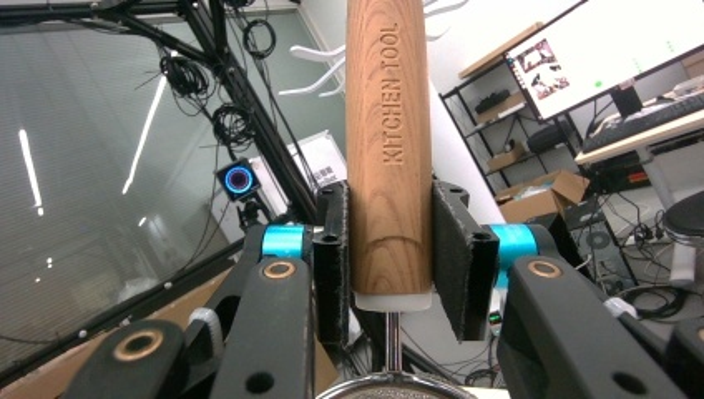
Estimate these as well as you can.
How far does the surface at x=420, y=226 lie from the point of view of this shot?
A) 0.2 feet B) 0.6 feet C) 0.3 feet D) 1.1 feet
C)

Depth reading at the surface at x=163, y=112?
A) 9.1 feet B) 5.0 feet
A)

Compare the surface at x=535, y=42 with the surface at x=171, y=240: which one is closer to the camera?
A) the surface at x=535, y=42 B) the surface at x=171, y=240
A)

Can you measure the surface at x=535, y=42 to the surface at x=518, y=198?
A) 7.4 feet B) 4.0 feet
B)

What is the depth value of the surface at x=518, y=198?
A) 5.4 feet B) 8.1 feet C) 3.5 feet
B)

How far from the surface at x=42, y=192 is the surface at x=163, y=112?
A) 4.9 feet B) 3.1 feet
B)

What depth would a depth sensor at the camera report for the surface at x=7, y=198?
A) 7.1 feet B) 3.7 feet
A)

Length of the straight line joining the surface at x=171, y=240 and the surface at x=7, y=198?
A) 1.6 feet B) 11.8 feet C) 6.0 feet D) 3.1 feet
D)

